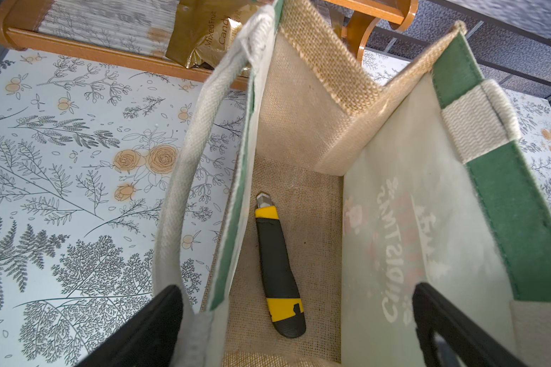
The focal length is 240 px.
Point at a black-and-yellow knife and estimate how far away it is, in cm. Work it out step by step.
Position in the image: (285, 304)
Opposite edges: (261, 269), (289, 262)
Size in the image = √((289 - 261)² + (269 - 262)²) = 29 px
Physical size ≈ 3.3 cm
Depth = focal length · physical size / size in the image = 240 · 3.3 / 29 = 27.3 cm
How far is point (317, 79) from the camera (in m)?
0.148
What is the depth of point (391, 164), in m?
0.212
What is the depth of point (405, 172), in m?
0.196
